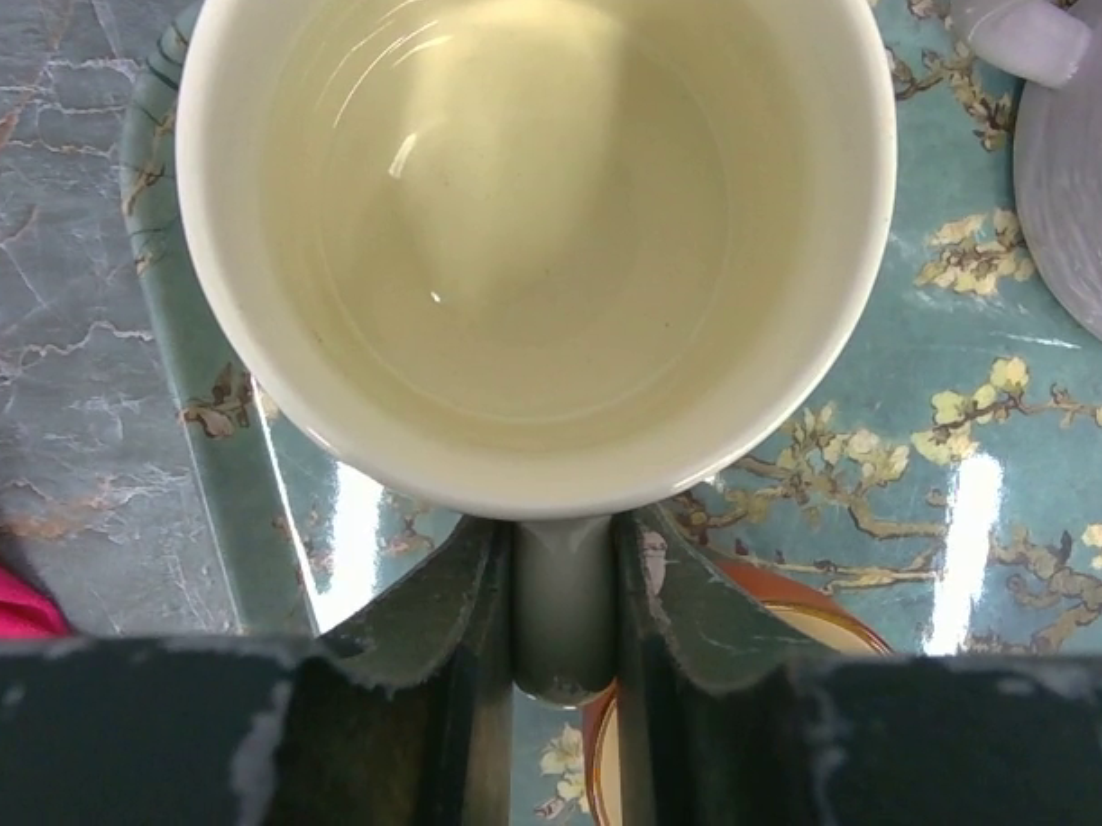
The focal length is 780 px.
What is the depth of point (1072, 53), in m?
0.17
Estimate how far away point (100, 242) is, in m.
0.17
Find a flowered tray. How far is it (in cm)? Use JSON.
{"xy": [1050, 500], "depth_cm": 20.6}
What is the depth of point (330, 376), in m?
0.10
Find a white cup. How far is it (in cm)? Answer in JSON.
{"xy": [805, 168], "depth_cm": 11.3}
